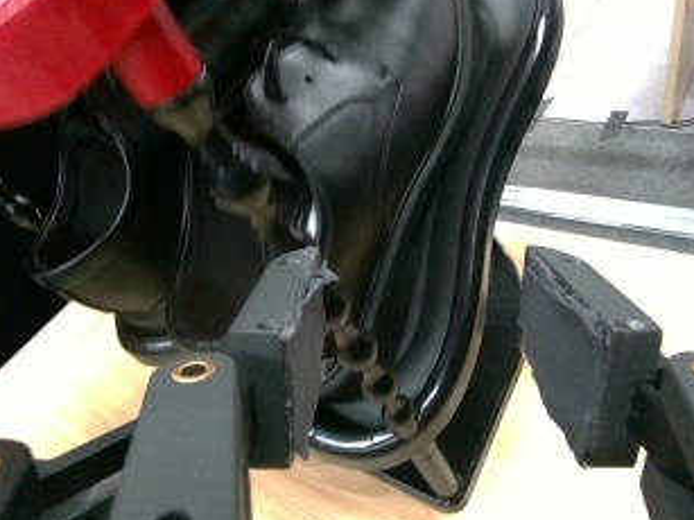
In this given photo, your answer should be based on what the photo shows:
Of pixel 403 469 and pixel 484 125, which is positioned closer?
pixel 484 125

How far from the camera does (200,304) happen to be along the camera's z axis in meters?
0.30

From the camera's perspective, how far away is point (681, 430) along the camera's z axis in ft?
0.19

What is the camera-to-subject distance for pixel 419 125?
9.21 inches

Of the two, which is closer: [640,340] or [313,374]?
[640,340]

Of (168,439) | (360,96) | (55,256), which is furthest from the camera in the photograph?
(55,256)

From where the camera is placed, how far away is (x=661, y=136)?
51.67 inches

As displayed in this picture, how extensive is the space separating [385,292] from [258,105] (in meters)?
0.10

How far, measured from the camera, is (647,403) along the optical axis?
68mm

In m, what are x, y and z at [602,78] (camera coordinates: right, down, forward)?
(0.860, -0.613, 1.584)

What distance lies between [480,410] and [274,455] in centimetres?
26.9

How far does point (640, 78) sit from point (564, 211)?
0.65 meters

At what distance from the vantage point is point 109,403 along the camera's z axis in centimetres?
47.2

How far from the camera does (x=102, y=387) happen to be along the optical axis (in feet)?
1.61

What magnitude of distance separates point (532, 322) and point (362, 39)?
18.3 centimetres

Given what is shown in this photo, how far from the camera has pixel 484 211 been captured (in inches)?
9.26

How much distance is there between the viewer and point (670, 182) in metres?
1.20

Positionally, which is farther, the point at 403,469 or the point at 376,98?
the point at 403,469

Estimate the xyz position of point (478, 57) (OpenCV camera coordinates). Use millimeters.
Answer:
(66, -101, 240)

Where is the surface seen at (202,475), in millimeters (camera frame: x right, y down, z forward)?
(-15, 23, 54)

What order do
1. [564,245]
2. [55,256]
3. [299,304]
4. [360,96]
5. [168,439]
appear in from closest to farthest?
[168,439] → [299,304] → [360,96] → [55,256] → [564,245]

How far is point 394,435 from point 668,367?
0.18 metres

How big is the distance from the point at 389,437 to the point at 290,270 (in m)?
0.16
